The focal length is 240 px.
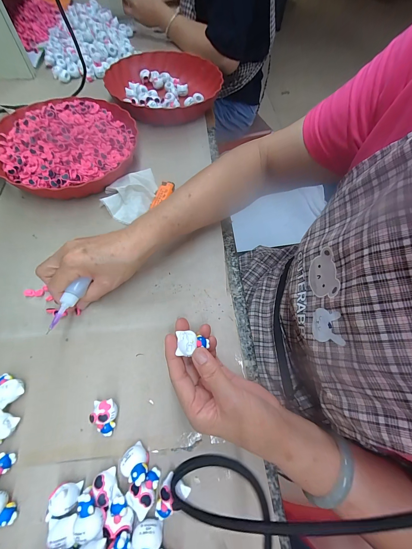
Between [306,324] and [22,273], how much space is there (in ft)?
1.24

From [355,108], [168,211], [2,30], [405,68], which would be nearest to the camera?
[405,68]

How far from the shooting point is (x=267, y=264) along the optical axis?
45.7 cm

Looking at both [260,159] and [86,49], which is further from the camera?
[86,49]

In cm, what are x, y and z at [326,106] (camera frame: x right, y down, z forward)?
(12.8, -17.9, 25.1)

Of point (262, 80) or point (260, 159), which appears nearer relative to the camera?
point (260, 159)

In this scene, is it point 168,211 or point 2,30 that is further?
point 2,30

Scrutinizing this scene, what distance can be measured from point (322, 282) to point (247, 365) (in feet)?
0.44

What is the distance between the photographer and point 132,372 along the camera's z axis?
0.920 feet

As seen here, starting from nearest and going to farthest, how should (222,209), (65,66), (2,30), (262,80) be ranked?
(222,209)
(2,30)
(65,66)
(262,80)

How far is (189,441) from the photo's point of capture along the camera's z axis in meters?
0.25

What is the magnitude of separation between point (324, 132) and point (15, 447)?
1.502 feet

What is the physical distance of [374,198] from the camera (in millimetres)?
206

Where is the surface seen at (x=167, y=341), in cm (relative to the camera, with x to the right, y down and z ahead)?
(-3.9, 6.9, 24.3)

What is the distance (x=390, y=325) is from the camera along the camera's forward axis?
0.586 feet

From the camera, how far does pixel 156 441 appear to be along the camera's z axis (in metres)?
0.25

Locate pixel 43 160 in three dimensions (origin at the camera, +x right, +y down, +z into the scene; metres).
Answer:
(-0.255, -0.178, 0.370)

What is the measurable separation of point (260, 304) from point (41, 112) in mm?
488

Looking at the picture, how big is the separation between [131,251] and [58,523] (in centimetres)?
25.6

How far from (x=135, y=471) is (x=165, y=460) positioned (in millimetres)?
35

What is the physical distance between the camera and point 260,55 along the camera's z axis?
2.483 ft

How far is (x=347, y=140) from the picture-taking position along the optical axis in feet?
0.79

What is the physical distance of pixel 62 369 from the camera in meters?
0.28
